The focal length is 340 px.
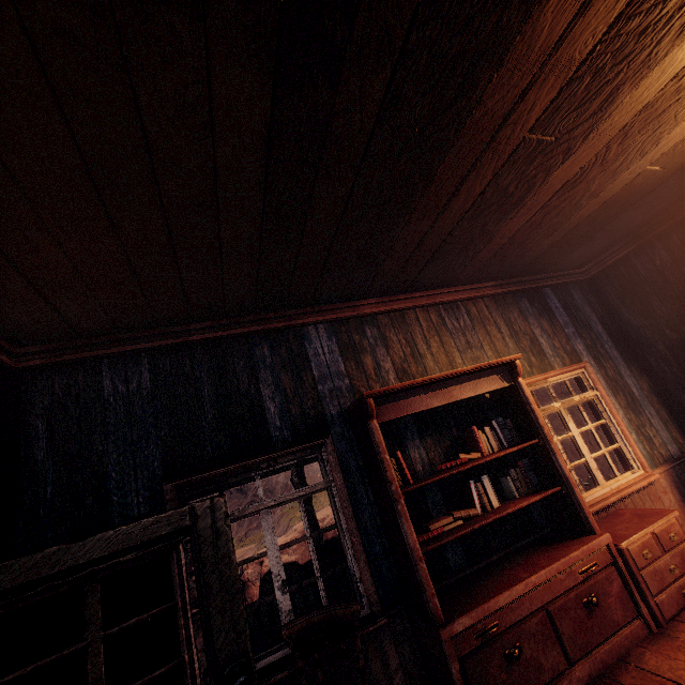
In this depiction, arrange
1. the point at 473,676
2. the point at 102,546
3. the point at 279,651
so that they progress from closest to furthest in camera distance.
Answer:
the point at 102,546 → the point at 473,676 → the point at 279,651

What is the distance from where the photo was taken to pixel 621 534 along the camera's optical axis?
3422 mm

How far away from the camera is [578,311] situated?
549 cm

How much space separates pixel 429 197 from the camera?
9.57 feet

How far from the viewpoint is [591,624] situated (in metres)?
2.91

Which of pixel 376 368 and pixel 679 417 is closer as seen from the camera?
pixel 376 368

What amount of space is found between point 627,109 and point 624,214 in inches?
87.0

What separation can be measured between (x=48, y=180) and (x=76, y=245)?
20.8 inches

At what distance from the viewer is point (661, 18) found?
81.0 inches

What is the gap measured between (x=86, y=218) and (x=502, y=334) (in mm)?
4775

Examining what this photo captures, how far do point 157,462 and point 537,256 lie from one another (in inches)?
206

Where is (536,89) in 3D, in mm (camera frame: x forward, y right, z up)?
(2246, 1274, 1660)

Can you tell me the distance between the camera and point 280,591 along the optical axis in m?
2.96

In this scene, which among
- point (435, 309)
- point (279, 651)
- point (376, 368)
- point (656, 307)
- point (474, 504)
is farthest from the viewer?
point (656, 307)

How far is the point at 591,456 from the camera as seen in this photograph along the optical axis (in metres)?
4.40

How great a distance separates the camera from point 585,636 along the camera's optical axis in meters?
2.86

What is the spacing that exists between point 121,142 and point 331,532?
32.7 feet

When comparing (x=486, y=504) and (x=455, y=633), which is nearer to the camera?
(x=455, y=633)

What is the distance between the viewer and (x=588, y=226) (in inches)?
172

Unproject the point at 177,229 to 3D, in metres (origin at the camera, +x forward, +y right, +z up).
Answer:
(2.41, -1.16, 0.79)

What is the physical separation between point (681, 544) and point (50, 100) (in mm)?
5952

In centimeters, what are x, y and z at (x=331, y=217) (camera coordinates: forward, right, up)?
(278, -9, 101)

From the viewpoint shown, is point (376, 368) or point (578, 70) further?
point (376, 368)
